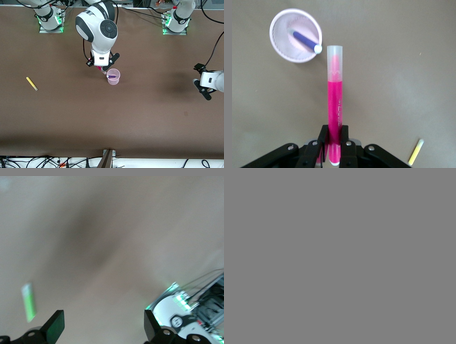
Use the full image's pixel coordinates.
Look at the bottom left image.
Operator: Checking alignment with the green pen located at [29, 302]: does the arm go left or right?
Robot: It's left for the green pen located at [29, 302].
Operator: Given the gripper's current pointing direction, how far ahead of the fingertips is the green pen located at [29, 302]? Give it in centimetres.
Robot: Roughly 23.4 centimetres ahead of the tips.
